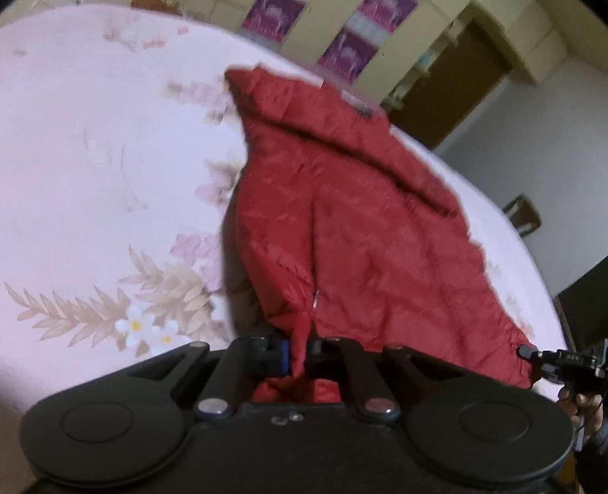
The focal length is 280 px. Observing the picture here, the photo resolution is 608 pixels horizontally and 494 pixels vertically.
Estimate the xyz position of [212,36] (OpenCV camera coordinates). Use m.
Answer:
(-0.163, -0.430, 0.393)

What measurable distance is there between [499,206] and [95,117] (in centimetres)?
315.5

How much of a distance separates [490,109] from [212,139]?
12.701 ft

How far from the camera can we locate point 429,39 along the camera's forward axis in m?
1.780

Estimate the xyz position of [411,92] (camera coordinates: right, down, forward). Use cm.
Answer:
(128.7, -196.4, 264.5)

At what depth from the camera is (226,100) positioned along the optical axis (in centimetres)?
26.3

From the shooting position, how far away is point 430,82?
2510mm

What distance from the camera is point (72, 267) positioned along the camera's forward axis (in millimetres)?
100

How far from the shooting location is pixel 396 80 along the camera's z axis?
2.177 metres

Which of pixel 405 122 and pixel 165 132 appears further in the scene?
pixel 405 122

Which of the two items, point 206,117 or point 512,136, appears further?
point 512,136

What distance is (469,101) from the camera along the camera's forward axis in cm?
264.7

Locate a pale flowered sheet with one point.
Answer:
(95, 152)

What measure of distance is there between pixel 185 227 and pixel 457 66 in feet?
11.889

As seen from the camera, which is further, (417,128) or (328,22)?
(417,128)

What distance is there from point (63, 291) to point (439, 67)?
3.586m

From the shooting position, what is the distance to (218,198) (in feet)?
0.589

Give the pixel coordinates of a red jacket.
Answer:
[341,213]

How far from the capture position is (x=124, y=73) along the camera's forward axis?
0.198m
